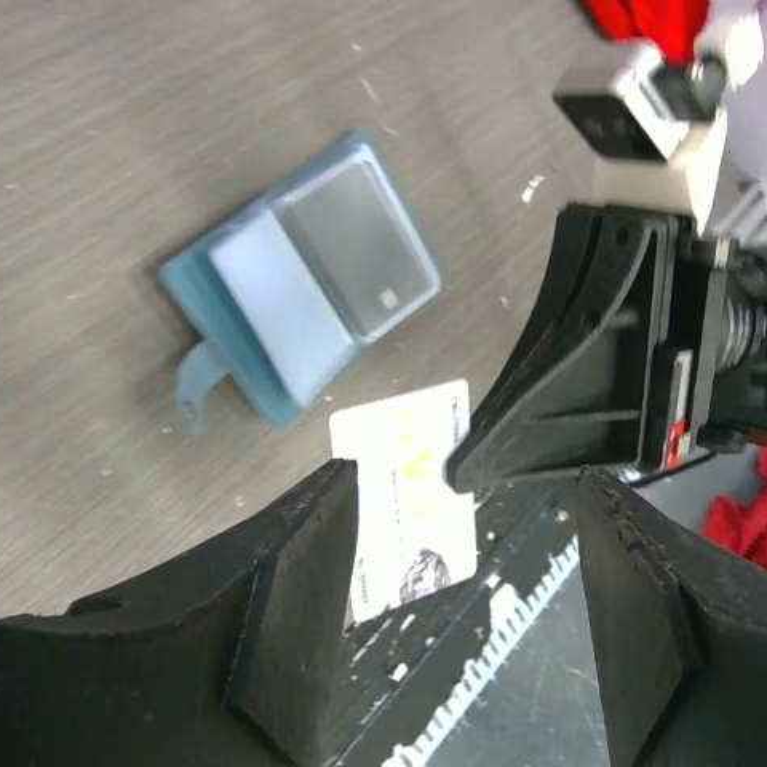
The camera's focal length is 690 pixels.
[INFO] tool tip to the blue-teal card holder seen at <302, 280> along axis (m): 0.204
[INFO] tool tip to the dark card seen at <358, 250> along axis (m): 0.232
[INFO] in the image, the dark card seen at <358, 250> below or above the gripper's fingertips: above
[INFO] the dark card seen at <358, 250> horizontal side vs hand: left
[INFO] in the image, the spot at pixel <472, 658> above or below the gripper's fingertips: below
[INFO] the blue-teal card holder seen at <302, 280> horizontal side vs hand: left
